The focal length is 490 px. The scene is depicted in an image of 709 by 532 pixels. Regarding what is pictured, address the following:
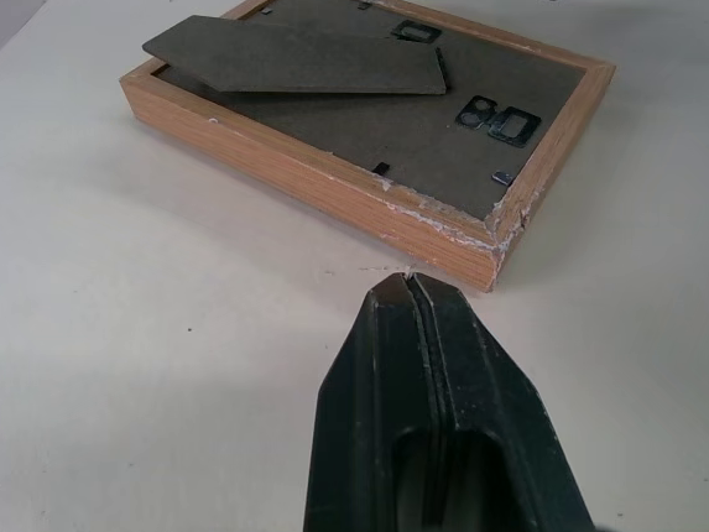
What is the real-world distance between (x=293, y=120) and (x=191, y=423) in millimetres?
114

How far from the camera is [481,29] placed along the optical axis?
230 mm

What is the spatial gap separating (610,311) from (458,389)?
0.119 m

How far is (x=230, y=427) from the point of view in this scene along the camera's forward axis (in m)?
0.138

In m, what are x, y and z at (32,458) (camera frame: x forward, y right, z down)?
(0.133, -0.087, 0.052)

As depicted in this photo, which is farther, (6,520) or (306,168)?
(306,168)

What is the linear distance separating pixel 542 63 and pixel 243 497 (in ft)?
0.686

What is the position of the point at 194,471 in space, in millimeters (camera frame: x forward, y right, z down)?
(131, -43, 55)

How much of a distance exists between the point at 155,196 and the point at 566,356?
16.0 cm

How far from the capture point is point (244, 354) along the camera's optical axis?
0.496ft

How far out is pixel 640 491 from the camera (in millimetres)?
123

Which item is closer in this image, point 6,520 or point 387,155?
point 6,520

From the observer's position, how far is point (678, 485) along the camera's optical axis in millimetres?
123

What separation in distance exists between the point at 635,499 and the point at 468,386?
0.093m

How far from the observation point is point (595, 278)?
6.53 inches

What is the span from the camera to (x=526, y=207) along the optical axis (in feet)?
0.515

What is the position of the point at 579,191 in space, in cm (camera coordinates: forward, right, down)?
(19.4, 9.1, -3.0)

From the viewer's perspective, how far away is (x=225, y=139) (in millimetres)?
190

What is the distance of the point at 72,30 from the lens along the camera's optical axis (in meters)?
0.266

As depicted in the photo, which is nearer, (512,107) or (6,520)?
(6,520)

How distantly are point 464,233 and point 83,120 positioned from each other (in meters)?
0.178
